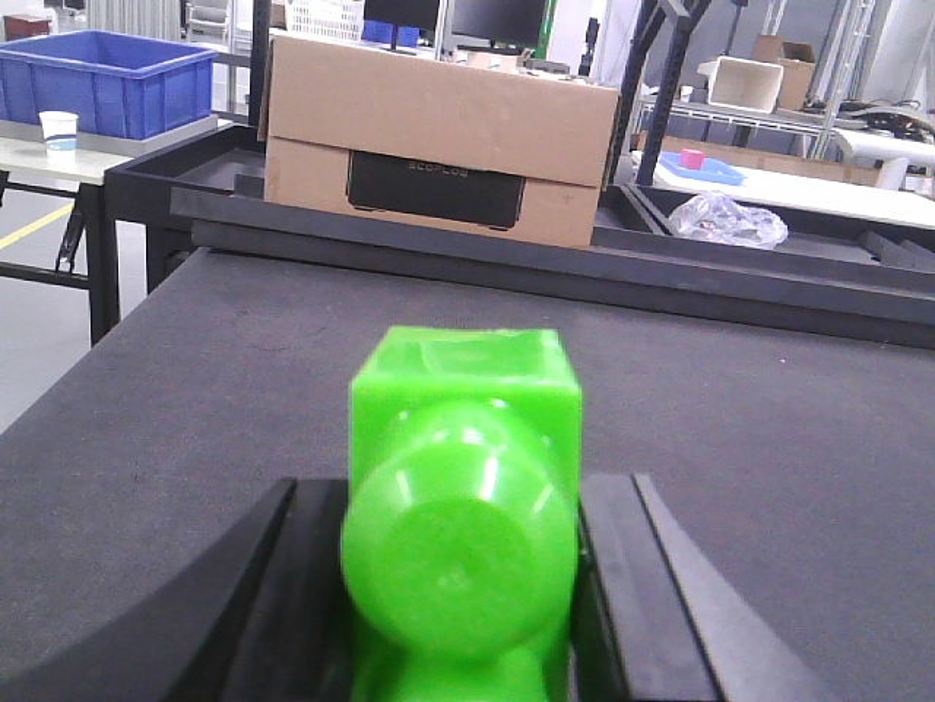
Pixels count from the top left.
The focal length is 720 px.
Q: Can you estimate how wide the cardboard box actually is?
1) 0.91 m 2) 0.21 m 3) 1.91 m 4) 0.44 m
A: 2
Q: The length of the cardboard box is what?
1) 0.45 m 2) 0.84 m 3) 0.24 m
A: 1
Q: Is it the blue bin or the crumpled plastic bag that's closer to the camera?
1) the crumpled plastic bag 2) the blue bin
A: 2
Q: Of the two, the green block and the cardboard box, which is closest to the camera?
1) the green block 2) the cardboard box
A: 1
